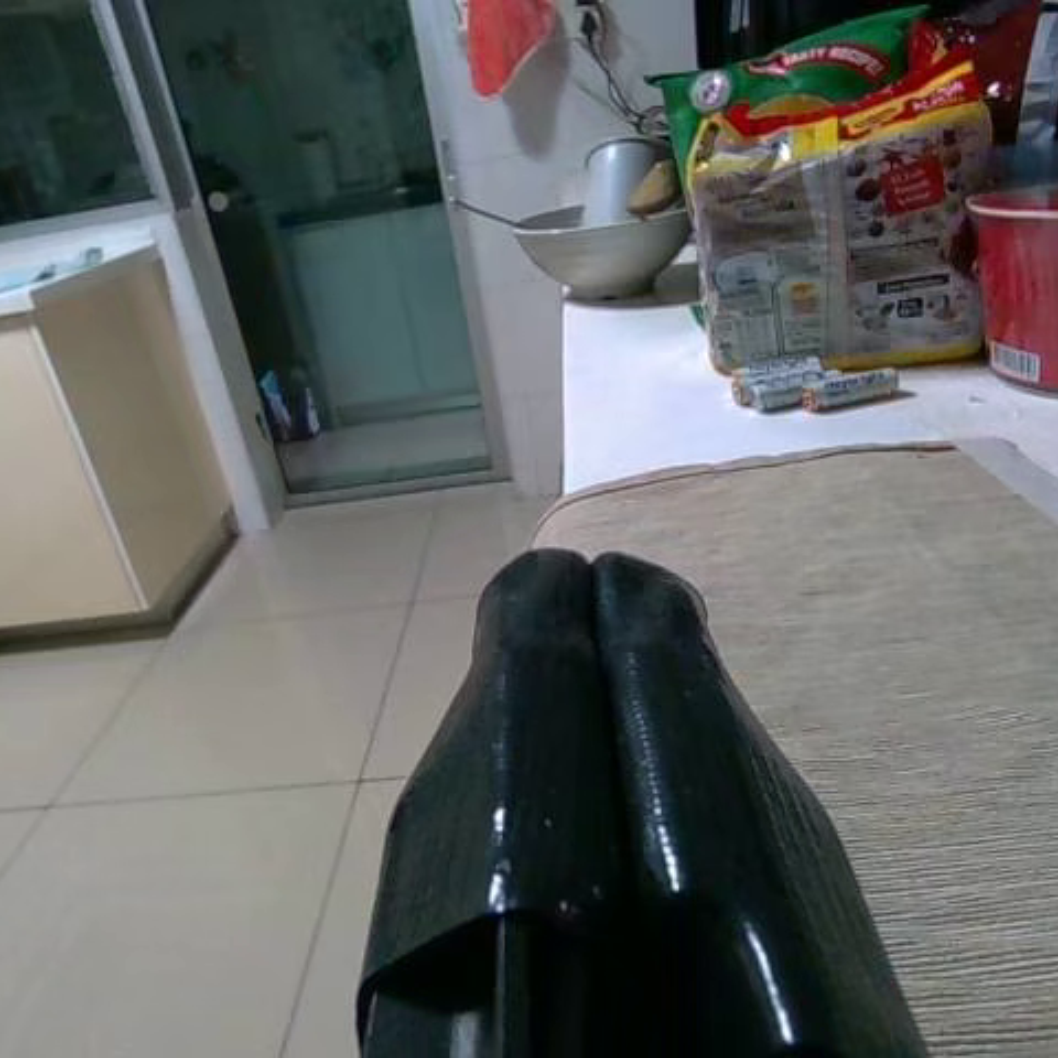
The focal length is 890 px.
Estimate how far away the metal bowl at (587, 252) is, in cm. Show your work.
Real size ≈ 12.1 cm
Edges: (527, 252), (677, 252)
Apparent size = 677 - 527 = 150 px
Distance from the camera = focal length × real size / apparent size = 890 × 12.1 / 150 = 71.8 cm
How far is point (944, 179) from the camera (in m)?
0.438
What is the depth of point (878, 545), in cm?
31.5
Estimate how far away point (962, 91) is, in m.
0.433
